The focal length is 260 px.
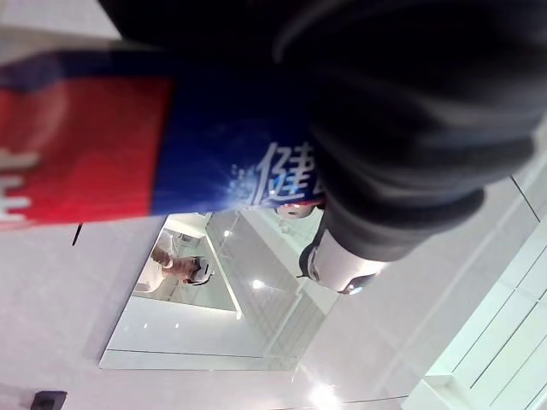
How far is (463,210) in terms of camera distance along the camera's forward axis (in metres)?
0.075

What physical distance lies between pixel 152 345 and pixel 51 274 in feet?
0.989

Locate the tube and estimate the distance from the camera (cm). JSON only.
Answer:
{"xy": [128, 145], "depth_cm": 7.4}

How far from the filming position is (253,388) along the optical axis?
92.8cm

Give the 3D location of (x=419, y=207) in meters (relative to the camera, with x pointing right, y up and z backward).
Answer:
(0.037, 0.002, -0.070)

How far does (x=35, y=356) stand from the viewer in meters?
0.532

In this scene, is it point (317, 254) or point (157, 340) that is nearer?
point (317, 254)

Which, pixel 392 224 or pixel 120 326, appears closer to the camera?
pixel 392 224

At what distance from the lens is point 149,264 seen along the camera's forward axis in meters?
0.547

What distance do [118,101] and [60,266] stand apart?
561mm

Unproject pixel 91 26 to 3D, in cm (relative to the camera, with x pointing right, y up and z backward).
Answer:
(-25.9, 25.7, -35.2)

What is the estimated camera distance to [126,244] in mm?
512

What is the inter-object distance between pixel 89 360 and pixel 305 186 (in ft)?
2.481

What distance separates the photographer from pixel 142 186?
7.9 cm

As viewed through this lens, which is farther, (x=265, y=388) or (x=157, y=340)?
(x=265, y=388)

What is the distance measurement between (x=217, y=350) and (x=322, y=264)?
0.890m

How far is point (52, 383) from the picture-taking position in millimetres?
578

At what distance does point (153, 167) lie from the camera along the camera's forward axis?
3.05 inches
